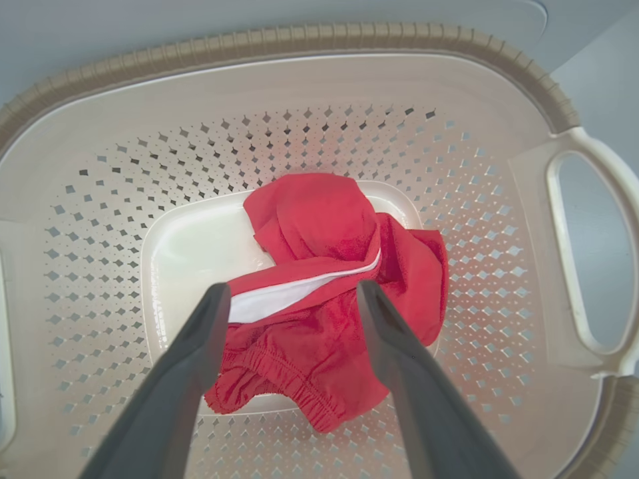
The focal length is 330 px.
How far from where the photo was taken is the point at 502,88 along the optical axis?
6.19 inches

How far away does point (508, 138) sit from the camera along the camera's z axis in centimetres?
16.5

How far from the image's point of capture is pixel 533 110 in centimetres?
15.3

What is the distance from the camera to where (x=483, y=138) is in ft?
0.58

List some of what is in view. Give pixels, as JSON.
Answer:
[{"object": "clothes", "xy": [323, 219]}, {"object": "basket", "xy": [276, 41]}]

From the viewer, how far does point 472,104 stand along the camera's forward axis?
170 mm
